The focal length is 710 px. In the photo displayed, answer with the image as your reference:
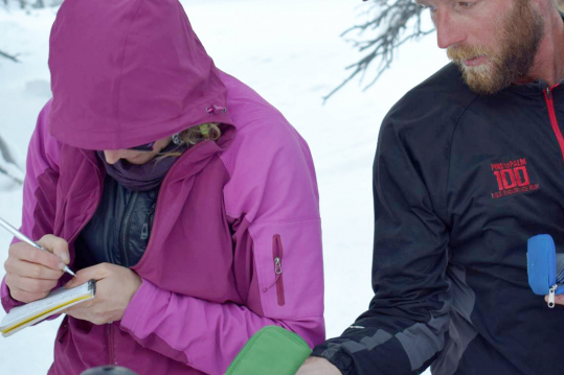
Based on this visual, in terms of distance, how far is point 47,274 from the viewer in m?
1.72

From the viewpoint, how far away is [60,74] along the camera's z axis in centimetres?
165

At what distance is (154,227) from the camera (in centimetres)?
171

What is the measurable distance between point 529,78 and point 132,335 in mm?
1247

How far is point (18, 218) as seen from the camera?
5.62 metres

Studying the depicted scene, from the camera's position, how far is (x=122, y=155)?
1730 mm

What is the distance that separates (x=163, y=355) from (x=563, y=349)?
1005 millimetres

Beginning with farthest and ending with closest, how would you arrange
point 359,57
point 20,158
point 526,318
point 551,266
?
point 359,57 > point 20,158 > point 526,318 > point 551,266

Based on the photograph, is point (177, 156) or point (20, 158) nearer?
point (177, 156)

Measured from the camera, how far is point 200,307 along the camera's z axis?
1.76m

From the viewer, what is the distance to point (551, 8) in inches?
76.2

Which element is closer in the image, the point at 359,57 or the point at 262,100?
the point at 262,100

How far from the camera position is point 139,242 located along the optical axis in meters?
1.81

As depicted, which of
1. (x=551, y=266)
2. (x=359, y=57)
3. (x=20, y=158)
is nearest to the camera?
(x=551, y=266)

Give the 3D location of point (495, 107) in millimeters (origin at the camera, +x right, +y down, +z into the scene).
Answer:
(565, -213, 1845)

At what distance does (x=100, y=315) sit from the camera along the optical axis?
1706 millimetres

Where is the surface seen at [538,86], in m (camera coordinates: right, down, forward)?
(0.67, -0.26, 1.81)

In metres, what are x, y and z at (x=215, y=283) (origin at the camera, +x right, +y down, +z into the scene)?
(-0.16, 0.24, 1.76)

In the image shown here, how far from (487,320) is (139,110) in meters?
1.02

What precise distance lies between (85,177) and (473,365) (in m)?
1.11

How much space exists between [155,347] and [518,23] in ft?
4.04

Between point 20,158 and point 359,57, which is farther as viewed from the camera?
point 359,57

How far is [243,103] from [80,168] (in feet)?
1.45
